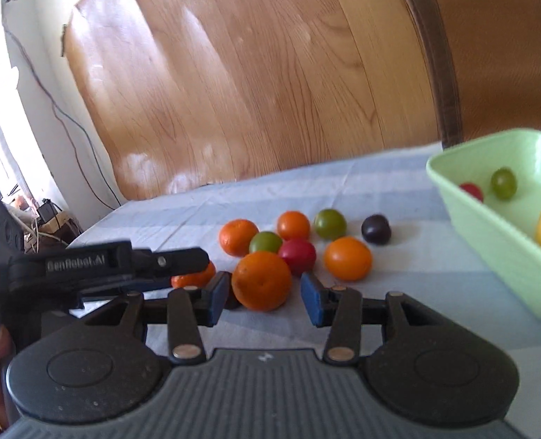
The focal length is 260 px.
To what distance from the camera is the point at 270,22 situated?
308 mm

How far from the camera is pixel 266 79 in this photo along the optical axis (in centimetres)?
36.8

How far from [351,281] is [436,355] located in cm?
12.8

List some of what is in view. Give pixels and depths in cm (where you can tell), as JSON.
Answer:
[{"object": "pale green basket", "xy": [486, 229], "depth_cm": 11.3}, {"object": "red fruit", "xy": [471, 191]}, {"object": "dark plum", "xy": [375, 229], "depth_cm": 19.1}, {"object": "green fruit", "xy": [503, 182]}]

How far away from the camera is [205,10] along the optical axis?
1.050 ft

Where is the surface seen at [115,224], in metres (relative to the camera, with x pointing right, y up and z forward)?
(-0.335, -0.013, 0.494)

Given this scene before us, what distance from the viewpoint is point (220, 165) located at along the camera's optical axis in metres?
0.49

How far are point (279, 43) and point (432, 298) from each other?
375 millimetres

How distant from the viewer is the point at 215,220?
13.40 inches

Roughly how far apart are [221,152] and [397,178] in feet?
1.06

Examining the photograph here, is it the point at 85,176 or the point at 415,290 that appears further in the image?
the point at 85,176

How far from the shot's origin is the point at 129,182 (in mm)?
631

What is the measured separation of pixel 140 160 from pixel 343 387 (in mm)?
658

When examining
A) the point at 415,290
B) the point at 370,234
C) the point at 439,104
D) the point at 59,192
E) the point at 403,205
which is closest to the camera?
the point at 415,290

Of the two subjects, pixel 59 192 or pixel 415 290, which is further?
pixel 59 192

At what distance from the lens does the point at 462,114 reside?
0.886 ft

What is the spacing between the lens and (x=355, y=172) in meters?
0.34

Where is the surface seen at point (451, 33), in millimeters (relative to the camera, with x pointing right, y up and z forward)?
(234, 235, 207)
